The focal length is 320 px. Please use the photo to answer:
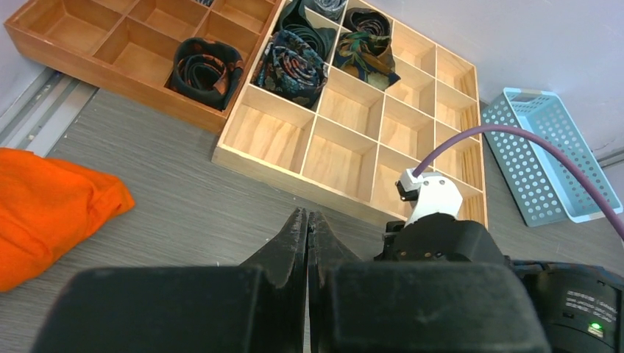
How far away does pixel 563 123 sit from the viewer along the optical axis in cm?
72.5

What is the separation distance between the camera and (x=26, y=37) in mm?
362

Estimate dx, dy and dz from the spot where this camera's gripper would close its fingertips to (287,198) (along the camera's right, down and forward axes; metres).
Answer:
(-0.032, 0.011, 0.303)

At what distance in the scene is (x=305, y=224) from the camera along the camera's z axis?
0.402ft

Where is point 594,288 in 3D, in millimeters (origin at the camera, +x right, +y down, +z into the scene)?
(192, 75, 214)

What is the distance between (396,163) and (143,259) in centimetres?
39.1

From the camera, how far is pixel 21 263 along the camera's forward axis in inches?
10.78

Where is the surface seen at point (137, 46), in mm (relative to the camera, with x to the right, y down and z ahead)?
(-249, -189, 450)

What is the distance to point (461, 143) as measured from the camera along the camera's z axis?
0.617 meters

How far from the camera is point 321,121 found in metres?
0.480

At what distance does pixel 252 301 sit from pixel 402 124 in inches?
23.85

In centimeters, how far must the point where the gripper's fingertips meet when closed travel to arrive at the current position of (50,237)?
27.9

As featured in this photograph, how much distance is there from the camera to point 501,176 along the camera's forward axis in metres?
0.668

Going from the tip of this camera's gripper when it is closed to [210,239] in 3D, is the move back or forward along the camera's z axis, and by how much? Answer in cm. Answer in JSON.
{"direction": "forward", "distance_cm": 24.2}

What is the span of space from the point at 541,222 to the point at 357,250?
1.305ft

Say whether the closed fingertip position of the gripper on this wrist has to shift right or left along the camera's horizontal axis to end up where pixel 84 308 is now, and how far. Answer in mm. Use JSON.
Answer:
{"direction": "left", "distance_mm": 20}

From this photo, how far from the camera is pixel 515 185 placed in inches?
25.34

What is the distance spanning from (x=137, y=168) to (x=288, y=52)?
26.6cm

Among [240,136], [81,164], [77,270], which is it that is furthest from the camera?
[240,136]

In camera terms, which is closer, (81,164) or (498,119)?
(81,164)

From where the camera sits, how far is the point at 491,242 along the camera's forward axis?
0.235 metres

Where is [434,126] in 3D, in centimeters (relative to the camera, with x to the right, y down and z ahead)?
(22.0, -9.3, 56.8)

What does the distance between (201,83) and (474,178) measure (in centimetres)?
48.6

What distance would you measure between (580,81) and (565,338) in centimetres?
74.0

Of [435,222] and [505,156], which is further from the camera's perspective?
[505,156]

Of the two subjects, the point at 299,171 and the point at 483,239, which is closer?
the point at 483,239

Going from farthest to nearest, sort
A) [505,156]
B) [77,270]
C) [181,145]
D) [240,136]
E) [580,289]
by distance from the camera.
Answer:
[505,156]
[240,136]
[181,145]
[77,270]
[580,289]
